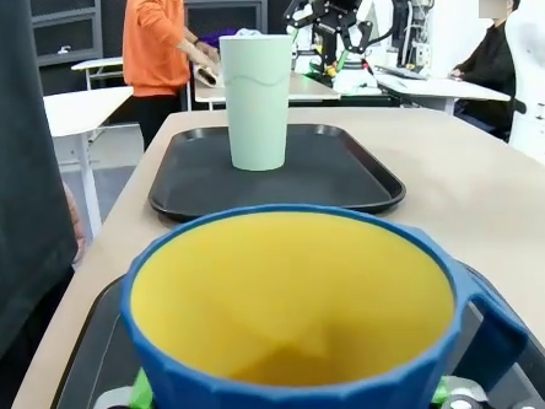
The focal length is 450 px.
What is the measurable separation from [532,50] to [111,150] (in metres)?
3.365

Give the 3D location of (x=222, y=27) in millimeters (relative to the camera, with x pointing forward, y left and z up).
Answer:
(4127, 496, 1737)

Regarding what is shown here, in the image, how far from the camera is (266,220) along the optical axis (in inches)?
5.03

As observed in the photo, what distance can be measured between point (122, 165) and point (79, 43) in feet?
5.967

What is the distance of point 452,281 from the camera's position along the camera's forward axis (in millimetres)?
95

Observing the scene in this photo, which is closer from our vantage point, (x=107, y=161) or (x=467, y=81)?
(x=467, y=81)

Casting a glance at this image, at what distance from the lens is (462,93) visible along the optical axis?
6.023 ft

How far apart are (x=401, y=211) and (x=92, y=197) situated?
968 millimetres

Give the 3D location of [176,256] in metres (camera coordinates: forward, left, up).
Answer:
(0.114, 0.025, -0.013)

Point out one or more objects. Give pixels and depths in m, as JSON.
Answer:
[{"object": "mug", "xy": [290, 290], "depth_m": 0.135}]

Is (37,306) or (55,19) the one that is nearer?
(37,306)

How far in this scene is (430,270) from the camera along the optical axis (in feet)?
0.343

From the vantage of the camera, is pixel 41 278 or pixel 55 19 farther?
pixel 55 19

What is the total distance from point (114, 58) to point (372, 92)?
3.115 meters

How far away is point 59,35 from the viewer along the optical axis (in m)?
3.940

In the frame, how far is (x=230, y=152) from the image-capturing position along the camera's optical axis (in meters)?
0.587

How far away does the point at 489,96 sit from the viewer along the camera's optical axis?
1861 mm

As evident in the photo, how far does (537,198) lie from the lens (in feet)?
1.508
